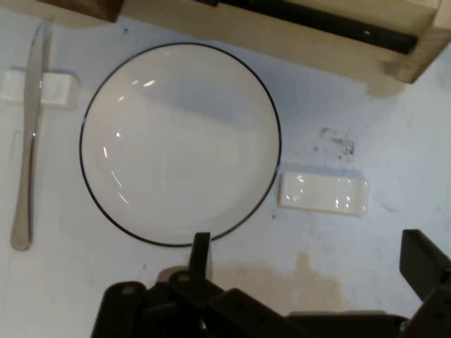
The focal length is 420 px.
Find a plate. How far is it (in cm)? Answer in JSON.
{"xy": [179, 144], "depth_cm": 39.7}
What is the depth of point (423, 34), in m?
0.306
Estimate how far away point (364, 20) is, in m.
0.334
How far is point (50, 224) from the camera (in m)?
0.412
